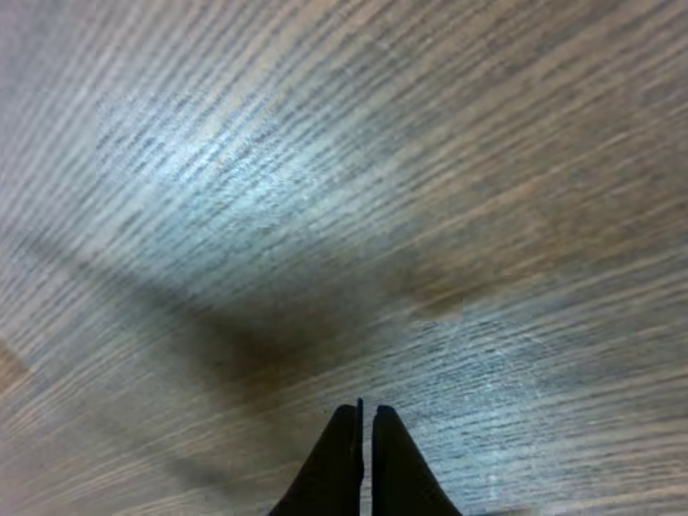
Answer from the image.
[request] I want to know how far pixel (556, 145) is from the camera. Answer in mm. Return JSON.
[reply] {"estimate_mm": 82}
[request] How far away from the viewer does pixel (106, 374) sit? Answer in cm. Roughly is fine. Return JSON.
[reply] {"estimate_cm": 17}
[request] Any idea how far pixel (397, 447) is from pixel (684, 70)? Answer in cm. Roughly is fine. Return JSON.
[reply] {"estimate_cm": 7}
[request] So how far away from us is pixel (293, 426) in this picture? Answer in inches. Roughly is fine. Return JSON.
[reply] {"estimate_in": 6}
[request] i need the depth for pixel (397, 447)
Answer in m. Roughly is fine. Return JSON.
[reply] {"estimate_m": 0.07}
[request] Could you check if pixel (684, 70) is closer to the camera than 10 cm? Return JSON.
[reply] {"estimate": true}
